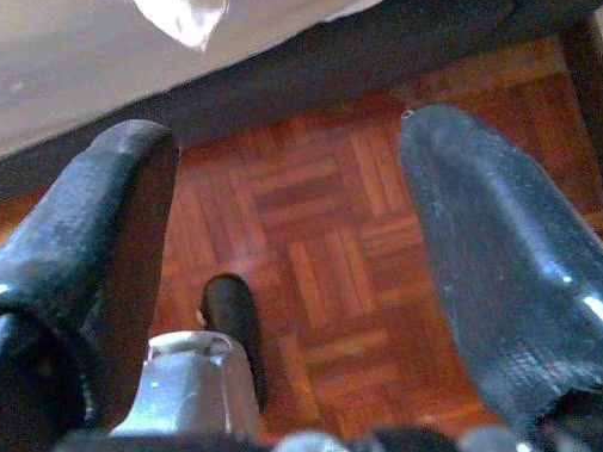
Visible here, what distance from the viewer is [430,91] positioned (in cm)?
67.4

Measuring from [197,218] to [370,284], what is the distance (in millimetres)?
269

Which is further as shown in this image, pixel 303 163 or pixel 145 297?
pixel 303 163

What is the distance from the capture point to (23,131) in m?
0.40

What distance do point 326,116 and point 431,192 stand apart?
60.7cm

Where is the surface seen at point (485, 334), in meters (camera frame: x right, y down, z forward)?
(0.026, 0.015, 0.069)

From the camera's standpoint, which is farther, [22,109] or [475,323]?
[22,109]

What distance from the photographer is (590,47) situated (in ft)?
2.02

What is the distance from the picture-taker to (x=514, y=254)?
0.201ft

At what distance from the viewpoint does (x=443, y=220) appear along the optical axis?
80 millimetres

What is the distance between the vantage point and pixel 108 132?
3.09 inches

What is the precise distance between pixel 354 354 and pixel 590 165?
44.6cm

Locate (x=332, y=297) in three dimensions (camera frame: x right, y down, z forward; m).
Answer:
(0.042, 0.104, 0.703)

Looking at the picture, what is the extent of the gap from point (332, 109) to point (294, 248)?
0.21 meters

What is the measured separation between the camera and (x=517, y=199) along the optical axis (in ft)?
0.21

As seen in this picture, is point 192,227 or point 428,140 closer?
point 428,140

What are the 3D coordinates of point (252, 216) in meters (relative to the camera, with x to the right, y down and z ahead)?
(-0.073, -0.014, 0.685)

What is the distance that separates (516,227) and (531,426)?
2.5 centimetres

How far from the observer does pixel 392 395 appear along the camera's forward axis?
28.27 inches

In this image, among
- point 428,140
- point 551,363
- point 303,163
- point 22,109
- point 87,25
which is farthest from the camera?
point 303,163

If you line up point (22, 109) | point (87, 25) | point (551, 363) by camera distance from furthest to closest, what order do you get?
1. point (22, 109)
2. point (87, 25)
3. point (551, 363)

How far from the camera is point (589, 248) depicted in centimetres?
5.9

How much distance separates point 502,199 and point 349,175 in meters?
0.62
